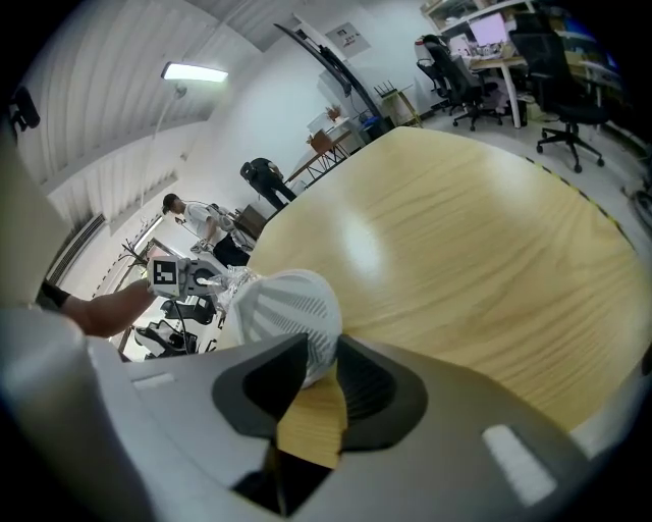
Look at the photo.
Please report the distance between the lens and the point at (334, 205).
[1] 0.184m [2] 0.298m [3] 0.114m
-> [2]
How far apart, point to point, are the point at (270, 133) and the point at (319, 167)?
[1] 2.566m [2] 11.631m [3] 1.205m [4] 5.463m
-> [3]
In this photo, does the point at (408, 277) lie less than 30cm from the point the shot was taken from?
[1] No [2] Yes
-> [2]
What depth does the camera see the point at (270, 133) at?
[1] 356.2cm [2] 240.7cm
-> [2]
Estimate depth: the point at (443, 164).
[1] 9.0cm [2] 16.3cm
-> [2]
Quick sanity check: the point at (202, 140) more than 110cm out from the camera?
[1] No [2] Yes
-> [2]
